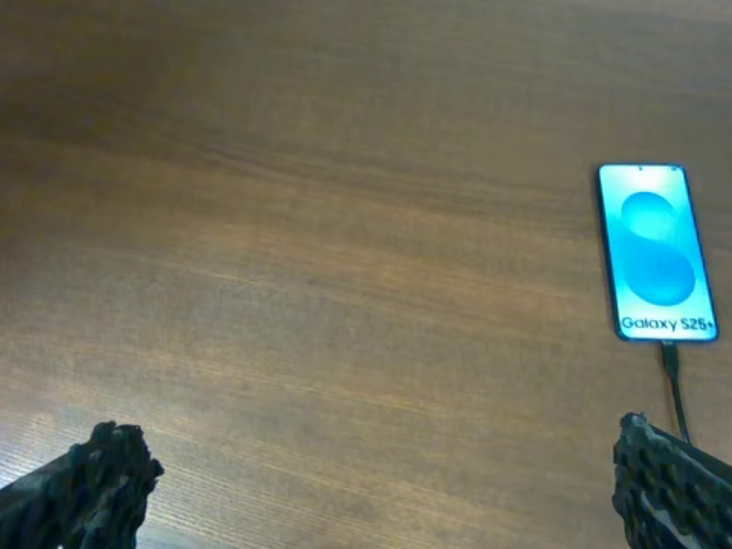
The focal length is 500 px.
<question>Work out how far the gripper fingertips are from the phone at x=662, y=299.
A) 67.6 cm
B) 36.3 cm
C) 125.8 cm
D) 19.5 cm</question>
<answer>B)</answer>
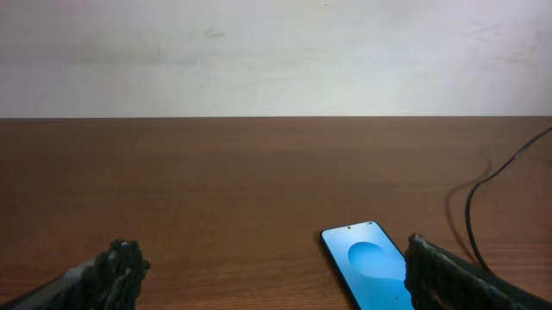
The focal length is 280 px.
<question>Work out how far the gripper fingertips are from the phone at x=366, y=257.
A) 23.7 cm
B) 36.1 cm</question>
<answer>A)</answer>
